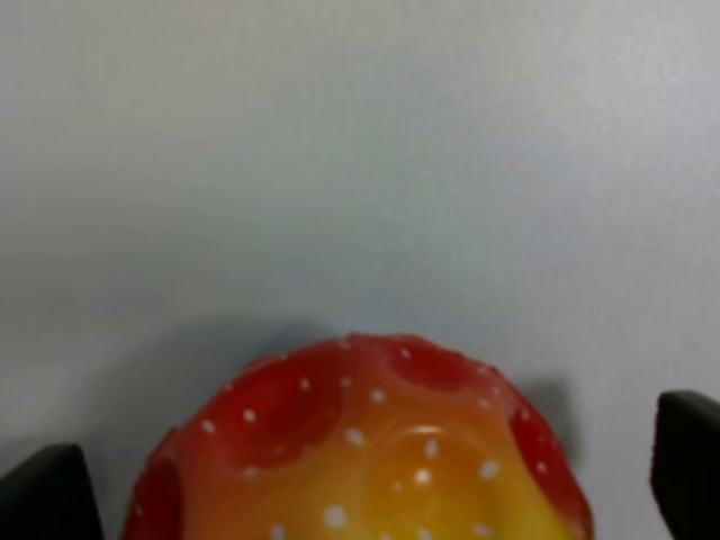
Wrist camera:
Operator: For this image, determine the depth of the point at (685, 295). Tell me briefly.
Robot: Approximately 0.135 m.
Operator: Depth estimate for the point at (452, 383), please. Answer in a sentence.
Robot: It's 0.089 m away.
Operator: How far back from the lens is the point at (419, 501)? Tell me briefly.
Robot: Depth: 0.077 m.
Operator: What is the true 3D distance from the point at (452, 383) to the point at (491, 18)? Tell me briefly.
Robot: About 0.071 m.
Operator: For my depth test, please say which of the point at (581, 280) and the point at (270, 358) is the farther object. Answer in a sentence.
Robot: The farther one is the point at (581, 280).
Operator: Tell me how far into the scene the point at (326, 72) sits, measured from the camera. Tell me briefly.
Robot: About 0.123 m from the camera.
